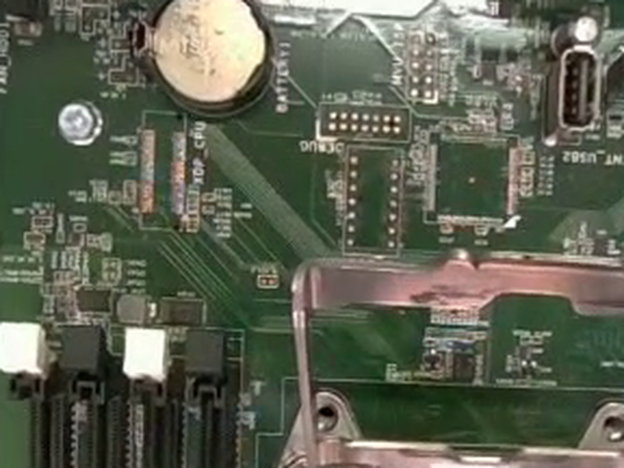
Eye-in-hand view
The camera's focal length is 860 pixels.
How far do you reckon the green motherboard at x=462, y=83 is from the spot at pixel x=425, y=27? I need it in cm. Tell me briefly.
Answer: roughly 1.3 centimetres
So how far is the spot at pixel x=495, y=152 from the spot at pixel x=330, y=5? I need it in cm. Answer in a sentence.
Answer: They're about 4.1 centimetres apart.
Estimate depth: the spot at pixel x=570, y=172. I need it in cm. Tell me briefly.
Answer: Estimated at 16.2 centimetres.
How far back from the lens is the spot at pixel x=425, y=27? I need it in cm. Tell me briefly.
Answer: 16.5 centimetres from the camera.
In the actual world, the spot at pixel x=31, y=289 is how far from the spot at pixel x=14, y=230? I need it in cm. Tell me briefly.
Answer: Around 1.1 centimetres.
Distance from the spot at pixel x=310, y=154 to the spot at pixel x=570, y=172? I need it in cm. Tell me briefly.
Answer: About 5.0 centimetres apart.
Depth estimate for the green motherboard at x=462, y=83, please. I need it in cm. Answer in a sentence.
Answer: It's 16.4 centimetres away.
